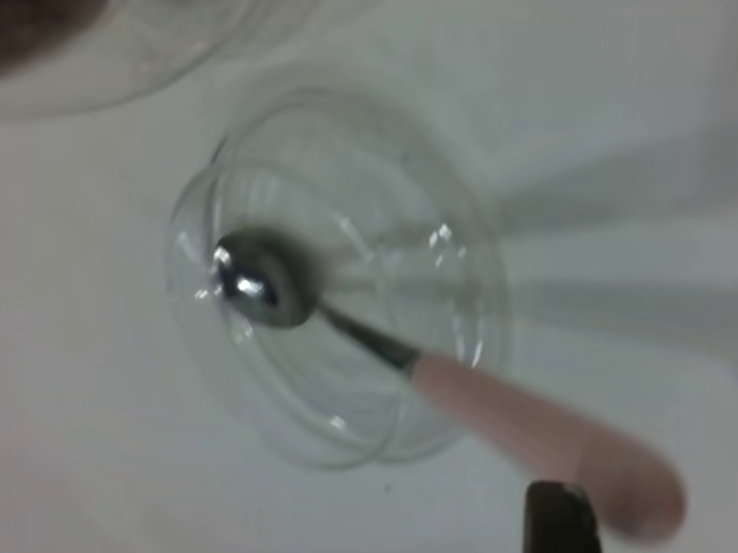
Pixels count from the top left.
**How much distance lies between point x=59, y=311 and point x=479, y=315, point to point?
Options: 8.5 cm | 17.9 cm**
17.9 cm

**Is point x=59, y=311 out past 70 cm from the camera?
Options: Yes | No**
No

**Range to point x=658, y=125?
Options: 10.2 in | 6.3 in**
6.3 in

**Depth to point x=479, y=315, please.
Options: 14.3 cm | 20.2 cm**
20.2 cm

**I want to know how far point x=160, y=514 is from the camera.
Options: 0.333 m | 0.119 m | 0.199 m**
0.333 m

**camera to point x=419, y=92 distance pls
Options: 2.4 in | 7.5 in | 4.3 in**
7.5 in

